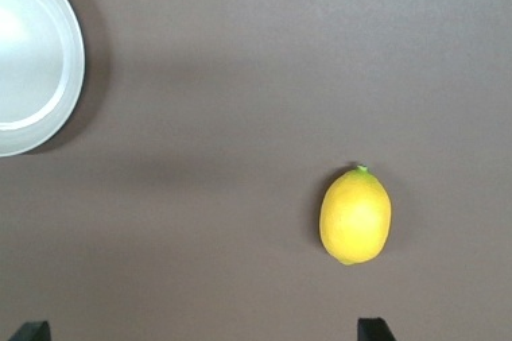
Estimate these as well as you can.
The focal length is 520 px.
1. With an aperture of 12 centimeters, is the gripper too narrow for the lemon seen at [355, 208]? Return JSON.
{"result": false}
2. Which side of the image should the lemon seen at [355, 208] move toward to become horizontally centred? Return JSON.
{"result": "left"}
